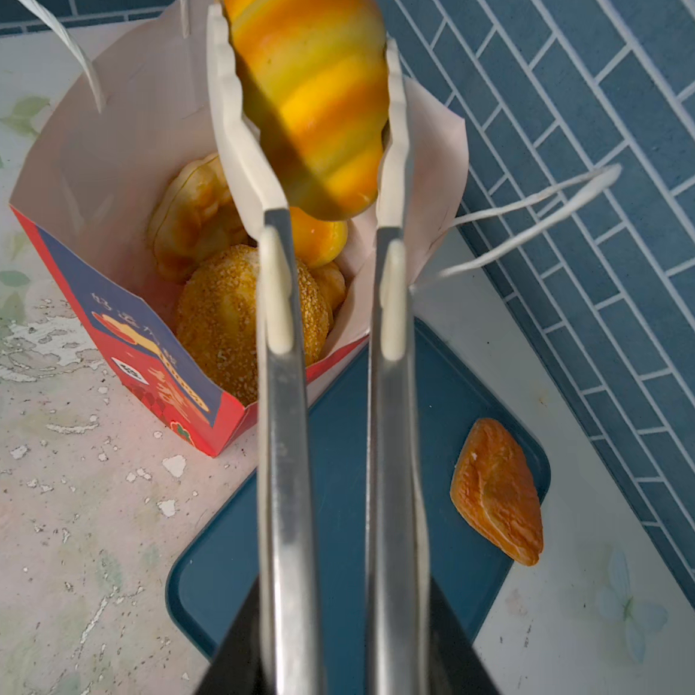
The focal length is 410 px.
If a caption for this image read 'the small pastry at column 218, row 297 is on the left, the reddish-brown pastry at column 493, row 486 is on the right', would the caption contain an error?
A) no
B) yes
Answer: A
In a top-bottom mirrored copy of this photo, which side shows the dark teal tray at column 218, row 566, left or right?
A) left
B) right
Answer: A
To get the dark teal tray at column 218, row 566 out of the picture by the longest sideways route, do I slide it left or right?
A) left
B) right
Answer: B
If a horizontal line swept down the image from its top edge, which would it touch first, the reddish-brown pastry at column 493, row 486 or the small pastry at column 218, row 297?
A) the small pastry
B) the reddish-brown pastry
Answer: A
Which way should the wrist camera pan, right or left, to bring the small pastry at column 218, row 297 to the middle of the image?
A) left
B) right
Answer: A
